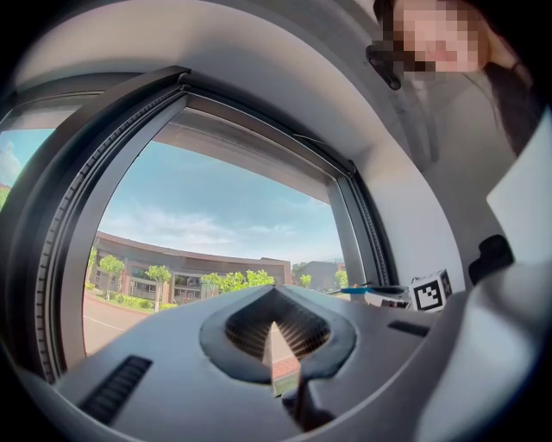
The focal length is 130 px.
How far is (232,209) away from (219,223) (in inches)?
2.32

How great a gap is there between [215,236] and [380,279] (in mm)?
596

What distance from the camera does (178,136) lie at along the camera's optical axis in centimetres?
34.2

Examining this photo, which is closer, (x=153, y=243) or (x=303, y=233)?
(x=153, y=243)

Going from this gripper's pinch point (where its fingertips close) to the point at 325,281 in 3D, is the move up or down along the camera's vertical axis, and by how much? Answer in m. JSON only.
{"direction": "down", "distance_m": 0.192}

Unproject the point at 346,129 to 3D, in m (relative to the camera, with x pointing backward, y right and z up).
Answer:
(-0.453, 0.317, 0.395)

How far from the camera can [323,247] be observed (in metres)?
0.509

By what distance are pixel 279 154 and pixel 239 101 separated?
266mm

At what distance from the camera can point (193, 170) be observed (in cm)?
35.2

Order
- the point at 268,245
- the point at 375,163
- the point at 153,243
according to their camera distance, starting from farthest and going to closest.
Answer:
the point at 375,163 → the point at 268,245 → the point at 153,243

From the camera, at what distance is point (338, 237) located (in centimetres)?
57.6

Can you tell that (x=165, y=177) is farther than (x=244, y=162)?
No

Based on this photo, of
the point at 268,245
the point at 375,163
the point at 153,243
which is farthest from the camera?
the point at 375,163

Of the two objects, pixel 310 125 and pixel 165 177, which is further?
pixel 310 125

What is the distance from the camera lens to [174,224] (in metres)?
0.287

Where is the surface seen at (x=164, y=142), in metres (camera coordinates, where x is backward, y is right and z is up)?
(-0.309, -0.352, 0.252)

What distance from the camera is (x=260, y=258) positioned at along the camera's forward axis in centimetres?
37.9

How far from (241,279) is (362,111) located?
0.747 m

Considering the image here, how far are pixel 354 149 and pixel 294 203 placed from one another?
0.435 meters

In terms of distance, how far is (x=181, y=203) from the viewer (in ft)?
1.020

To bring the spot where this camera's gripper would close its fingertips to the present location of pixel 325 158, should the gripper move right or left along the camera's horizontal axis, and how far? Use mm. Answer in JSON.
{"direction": "right", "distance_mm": 205}

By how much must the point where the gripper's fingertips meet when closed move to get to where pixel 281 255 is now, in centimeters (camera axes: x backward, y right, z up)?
(-30.0, 1.9, -6.4)

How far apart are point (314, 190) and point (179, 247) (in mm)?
570

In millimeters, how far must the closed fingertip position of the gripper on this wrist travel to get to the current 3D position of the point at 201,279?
278

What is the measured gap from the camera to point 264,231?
40.9 centimetres

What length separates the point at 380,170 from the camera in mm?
506

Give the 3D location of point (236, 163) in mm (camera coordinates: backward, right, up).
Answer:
(-434, -131, 202)
